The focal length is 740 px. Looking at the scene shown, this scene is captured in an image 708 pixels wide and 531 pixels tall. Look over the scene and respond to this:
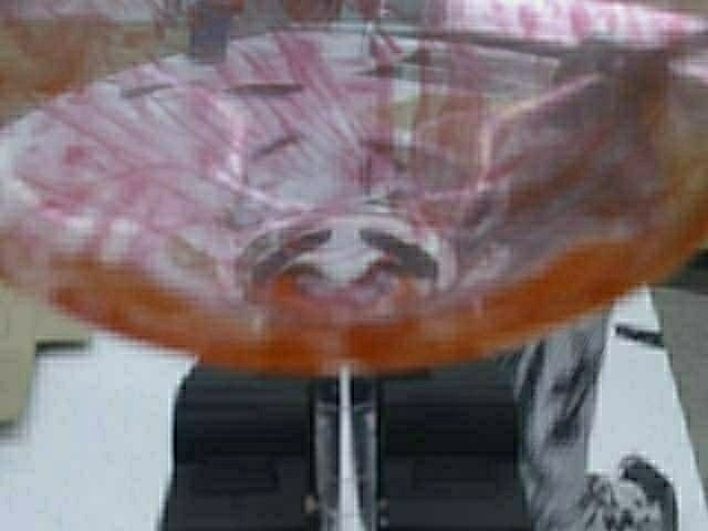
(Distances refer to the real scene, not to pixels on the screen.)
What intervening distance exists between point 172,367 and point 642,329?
436 mm

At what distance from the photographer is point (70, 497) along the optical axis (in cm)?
45.4

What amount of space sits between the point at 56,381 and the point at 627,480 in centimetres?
42.5

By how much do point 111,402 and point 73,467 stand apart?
7.5 cm

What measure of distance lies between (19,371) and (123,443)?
0.117 metres

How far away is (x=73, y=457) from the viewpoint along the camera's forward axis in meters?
0.487

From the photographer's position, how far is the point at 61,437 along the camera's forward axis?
1.657ft

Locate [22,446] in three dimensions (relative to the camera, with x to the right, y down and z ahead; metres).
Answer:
(-0.225, 0.108, 0.495)

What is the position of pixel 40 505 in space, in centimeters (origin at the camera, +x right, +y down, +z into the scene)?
(-19.2, 13.3, 44.5)

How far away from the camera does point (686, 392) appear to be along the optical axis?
2160 millimetres

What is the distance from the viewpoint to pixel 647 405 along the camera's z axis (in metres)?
0.581

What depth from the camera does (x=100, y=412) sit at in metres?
0.533

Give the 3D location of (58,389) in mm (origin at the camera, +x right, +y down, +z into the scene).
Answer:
(-226, 79, 556)

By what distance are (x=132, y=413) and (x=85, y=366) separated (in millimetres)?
80

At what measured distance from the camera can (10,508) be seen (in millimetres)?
441

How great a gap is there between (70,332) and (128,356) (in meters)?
0.057

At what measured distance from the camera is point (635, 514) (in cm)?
46.5

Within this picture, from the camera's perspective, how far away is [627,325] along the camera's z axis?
70.4cm
